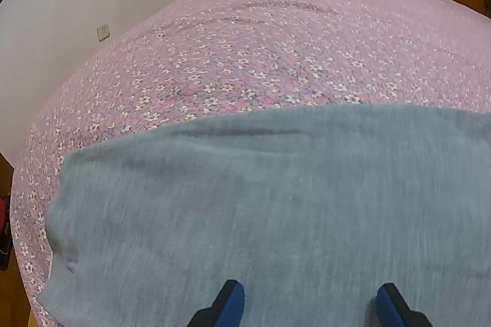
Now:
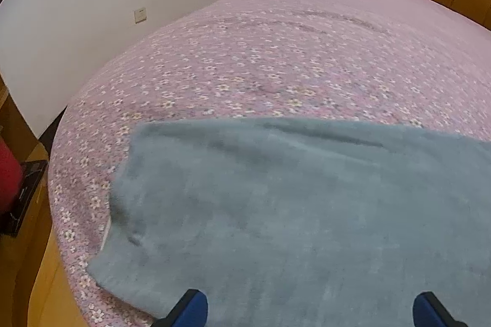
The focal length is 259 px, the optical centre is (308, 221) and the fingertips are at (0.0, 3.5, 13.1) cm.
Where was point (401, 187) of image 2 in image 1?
[327, 177]
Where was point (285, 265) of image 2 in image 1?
[187, 285]
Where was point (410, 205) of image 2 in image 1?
[338, 198]
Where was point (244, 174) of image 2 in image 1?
[152, 190]
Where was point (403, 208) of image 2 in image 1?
[328, 204]
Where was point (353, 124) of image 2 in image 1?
[268, 113]
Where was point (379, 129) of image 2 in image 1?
[298, 113]
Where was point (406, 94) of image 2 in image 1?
[344, 69]
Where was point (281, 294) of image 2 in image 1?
[185, 316]
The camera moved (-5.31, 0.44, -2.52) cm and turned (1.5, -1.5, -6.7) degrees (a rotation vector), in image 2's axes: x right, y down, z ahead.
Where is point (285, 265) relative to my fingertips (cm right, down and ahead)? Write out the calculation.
Match in image 1: (187, 285)
Lens distortion: too large to triangulate
Estimated depth ≈ 15.4 cm
Right of the camera = (x - centre x) × depth / focal length = (285 - 308) × 15.4 / 259 = -1.4 cm
Down from the camera = (y - centre y) × depth / focal length = (265 - 221) × 15.4 / 259 = 2.6 cm
From the fingertips = (right, down, depth) - fingertips = (-1.4, 2.6, 15.4) - (0.0, 3.5, 13.1) = (-1.4, -0.9, 2.3) cm
Would closing now pinch that exact spot? no
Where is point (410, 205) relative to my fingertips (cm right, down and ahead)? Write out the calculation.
Match in image 1: (338, 198)
Lens distortion: too large to triangulate
Estimated depth ≈ 18.6 cm
Right of the camera ≈ 7.8 cm
Down from the camera ≈ -1.2 cm
From the fingertips = (right, down, depth) - fingertips = (7.8, -1.2, 18.6) - (0.0, 3.5, 13.1) = (7.8, -4.7, 5.5) cm
Would closing now pinch that exact spot? no
